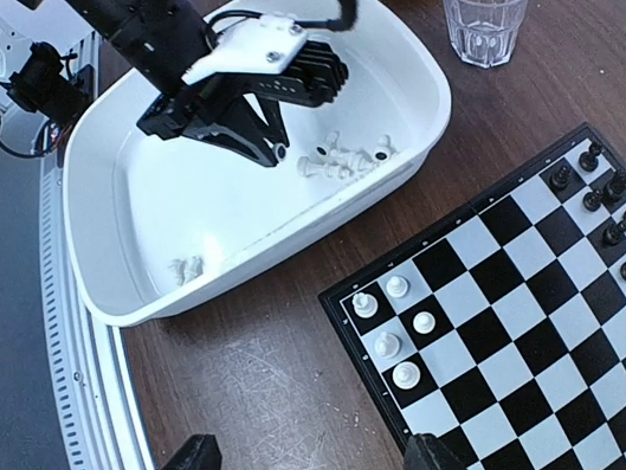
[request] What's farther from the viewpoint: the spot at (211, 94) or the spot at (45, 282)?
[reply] spot at (45, 282)
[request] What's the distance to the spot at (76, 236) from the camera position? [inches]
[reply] 13.4
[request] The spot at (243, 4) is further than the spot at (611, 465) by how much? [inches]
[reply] 7.0
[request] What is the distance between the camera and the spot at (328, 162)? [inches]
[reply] 14.3
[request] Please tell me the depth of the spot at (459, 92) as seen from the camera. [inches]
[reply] 13.9
